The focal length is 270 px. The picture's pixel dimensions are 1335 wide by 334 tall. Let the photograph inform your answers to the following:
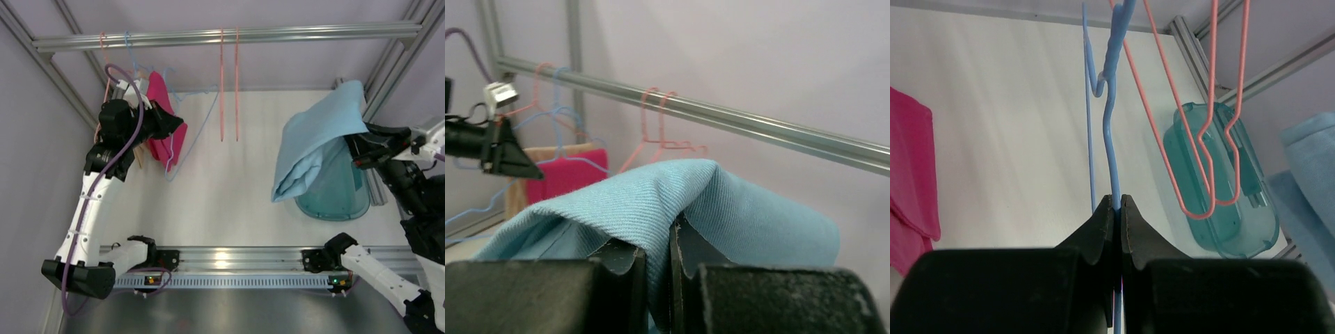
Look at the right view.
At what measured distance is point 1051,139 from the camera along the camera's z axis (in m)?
0.514

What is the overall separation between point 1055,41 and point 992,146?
0.288 meters

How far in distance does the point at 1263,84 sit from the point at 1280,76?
40 millimetres

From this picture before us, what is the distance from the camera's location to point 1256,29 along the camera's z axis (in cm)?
77.6

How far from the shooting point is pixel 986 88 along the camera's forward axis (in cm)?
47.9

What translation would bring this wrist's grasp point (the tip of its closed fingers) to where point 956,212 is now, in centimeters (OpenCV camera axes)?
(-23.7, 4.8, 24.9)

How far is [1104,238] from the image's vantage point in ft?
0.292

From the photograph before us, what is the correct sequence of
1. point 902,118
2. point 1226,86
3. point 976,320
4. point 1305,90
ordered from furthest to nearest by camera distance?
1. point 1226,86
2. point 1305,90
3. point 902,118
4. point 976,320

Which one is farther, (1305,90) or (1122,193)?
(1305,90)

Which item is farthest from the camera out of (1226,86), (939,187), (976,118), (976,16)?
(1226,86)

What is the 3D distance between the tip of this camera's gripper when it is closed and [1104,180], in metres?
0.396

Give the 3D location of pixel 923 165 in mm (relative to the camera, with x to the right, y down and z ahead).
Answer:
(-264, -2, 367)

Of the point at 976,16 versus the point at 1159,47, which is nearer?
the point at 976,16

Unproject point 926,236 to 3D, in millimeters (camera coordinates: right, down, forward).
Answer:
(-232, 85, 329)

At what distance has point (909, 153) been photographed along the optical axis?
352 millimetres

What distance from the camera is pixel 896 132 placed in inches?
13.19

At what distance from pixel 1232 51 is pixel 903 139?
0.880 metres

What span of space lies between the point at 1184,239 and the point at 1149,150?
216mm

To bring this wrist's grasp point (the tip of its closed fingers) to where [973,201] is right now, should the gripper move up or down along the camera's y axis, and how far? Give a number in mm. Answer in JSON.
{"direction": "down", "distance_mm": 34}

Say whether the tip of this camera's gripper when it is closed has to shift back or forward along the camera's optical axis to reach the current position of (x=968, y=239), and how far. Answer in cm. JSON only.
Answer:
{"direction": "forward", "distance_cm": 24.7}

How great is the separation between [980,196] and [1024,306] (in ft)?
1.449

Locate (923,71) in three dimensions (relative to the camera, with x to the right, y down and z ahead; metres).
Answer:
(-0.312, -0.154, 0.434)

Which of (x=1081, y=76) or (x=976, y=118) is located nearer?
(x=976, y=118)

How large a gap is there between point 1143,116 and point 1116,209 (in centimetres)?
55.9

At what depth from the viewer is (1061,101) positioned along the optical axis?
1.806 feet

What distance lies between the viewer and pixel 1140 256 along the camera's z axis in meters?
0.073

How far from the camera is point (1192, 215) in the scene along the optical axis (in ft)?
1.825
